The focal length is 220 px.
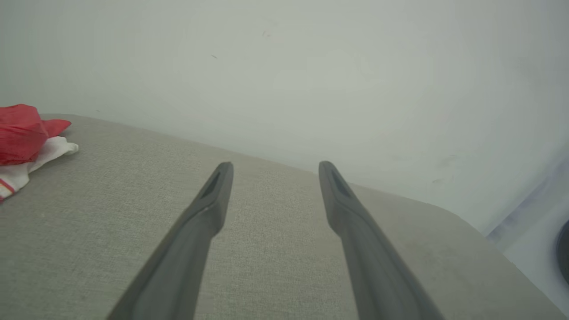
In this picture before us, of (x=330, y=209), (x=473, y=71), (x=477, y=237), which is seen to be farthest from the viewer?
(x=473, y=71)

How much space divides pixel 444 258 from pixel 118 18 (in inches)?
33.44

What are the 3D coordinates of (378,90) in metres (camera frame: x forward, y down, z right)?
(0.618, -0.182, 0.273)

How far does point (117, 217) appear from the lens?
0.241 m

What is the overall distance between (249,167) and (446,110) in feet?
2.137

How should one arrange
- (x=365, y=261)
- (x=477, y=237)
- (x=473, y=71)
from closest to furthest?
(x=365, y=261) < (x=477, y=237) < (x=473, y=71)

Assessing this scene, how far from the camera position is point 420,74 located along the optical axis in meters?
0.613

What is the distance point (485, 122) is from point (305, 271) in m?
0.832

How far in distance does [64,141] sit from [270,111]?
43.3cm

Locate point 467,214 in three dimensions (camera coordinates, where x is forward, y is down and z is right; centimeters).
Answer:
(90.0, 26.4, 79.4)

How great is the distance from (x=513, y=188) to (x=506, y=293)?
0.754 meters

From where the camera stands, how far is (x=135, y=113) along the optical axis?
0.575m

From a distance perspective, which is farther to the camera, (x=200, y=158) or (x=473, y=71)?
(x=473, y=71)

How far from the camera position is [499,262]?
46.3 centimetres

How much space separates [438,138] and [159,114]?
0.863 metres

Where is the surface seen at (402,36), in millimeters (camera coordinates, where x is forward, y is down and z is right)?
(562, -309, 318)

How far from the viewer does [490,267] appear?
1.396 ft

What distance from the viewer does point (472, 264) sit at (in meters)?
0.409

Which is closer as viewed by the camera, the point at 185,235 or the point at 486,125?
the point at 185,235

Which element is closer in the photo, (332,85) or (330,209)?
(330,209)

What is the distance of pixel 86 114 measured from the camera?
0.562m

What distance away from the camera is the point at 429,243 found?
41.3 cm

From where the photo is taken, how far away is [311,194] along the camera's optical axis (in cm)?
42.3
